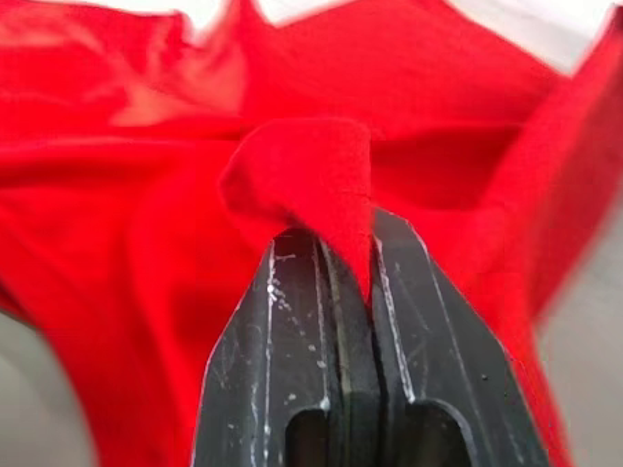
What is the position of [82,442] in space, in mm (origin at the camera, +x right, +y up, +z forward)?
(-59, -54, 139)

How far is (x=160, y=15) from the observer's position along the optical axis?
28.9cm

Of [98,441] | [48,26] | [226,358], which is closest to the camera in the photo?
[226,358]

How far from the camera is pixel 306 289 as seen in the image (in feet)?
0.222

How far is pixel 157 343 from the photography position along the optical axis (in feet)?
0.476

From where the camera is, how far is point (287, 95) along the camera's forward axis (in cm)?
25.3

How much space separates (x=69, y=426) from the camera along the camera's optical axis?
0.140 m

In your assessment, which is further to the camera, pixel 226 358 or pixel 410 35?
pixel 410 35

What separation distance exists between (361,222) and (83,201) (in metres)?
0.126

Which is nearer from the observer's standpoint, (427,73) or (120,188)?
(120,188)

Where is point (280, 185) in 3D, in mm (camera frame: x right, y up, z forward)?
(-5, 7, 83)

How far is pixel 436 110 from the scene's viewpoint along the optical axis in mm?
287

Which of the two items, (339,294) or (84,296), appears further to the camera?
(84,296)

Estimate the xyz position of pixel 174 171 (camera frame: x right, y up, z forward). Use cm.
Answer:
(-5.0, 2.3, 19.4)

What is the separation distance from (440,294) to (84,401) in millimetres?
116

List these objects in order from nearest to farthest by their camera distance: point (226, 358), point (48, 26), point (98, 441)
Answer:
point (226, 358) → point (98, 441) → point (48, 26)

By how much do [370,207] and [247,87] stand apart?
18.8cm

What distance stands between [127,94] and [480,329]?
19.9cm

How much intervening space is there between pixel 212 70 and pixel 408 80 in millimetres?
113

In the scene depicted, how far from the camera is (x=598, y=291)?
9.24 inches

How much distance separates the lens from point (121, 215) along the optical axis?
0.567ft

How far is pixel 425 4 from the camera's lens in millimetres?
388

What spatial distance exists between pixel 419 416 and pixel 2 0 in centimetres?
30.2
